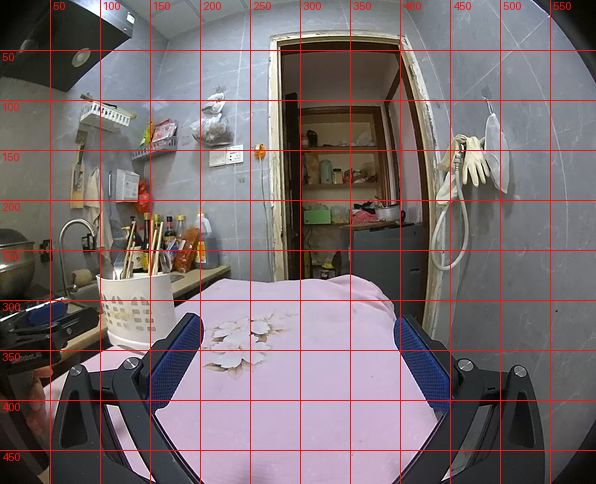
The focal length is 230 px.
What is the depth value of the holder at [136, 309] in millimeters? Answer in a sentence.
The range from the camera to the holder at [136, 309] is 278 millimetres.
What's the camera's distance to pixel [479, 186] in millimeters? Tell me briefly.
Pixel [479, 186] has a depth from the camera of 650 millimetres.
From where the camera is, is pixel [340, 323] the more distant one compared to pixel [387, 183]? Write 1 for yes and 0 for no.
0
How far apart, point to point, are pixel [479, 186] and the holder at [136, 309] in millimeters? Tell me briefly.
Pixel [479, 186] and the holder at [136, 309] are 1076 millimetres apart.
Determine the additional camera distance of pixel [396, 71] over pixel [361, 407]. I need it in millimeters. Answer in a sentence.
The camera's distance to pixel [396, 71] is greater than its distance to pixel [361, 407] by 1093 millimetres.
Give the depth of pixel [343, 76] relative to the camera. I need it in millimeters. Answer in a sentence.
In this image, the depth of pixel [343, 76] is roughly 1722 millimetres.
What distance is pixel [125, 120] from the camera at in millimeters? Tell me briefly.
The distance from the camera to pixel [125, 120] is 709 millimetres.
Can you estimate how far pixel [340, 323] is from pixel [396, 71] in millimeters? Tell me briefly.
Straight-line distance, pixel [396, 71] to pixel [340, 323]: 1920 millimetres.
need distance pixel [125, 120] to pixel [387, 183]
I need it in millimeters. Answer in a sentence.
The direct distance between pixel [125, 120] and pixel [387, 183] works out to 2109 millimetres.
